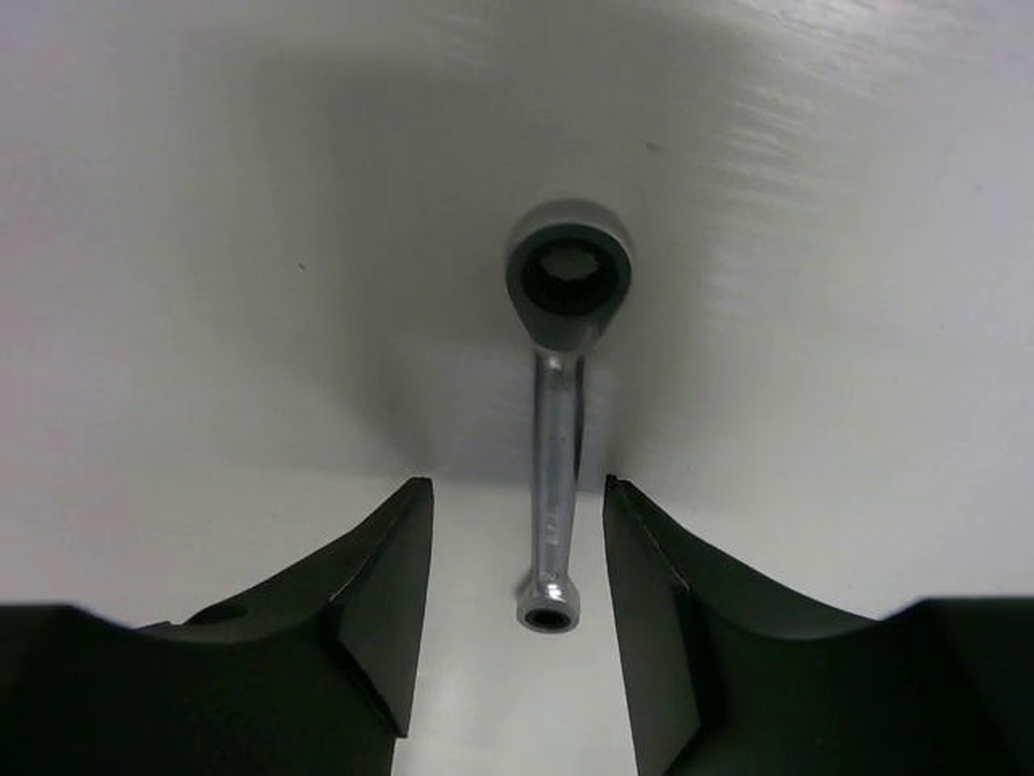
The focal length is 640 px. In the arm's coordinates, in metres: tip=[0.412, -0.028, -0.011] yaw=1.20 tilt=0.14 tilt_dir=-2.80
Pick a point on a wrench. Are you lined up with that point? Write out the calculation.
Wrench: pixel (558, 437)
Spot straight below the gripper: (518, 477)
Gap right in the image: about 0.009 m
Gap up in the image: about 0.018 m
Image right, in the arm's axes = (cos(yaw), sin(yaw)) = (cos(1.20), sin(1.20)) = (0.362, 0.932)
Image up, in the arm's axes = (-sin(yaw), cos(yaw)) = (-0.932, 0.362)
Move = gap right * image right + gap up * image up = 0.009 * (0.362, 0.932) + 0.018 * (-0.932, 0.362) = (-0.014, 0.015) m
New position = tip + move = (0.412, -0.028) + (-0.014, 0.015) = (0.398, -0.013) m
Length of the move = sqrt((-0.014)^2 + 0.015^2) = 0.021 m
Lined up (within 0.02 m)? 0.021 >= 0.02, so no
